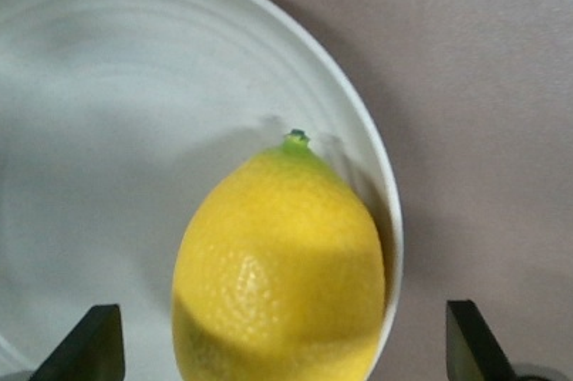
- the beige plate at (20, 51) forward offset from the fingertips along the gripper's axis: 38 millimetres
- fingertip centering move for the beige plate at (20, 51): left 94 millimetres / up 76 millimetres
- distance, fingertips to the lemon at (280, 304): 20 millimetres
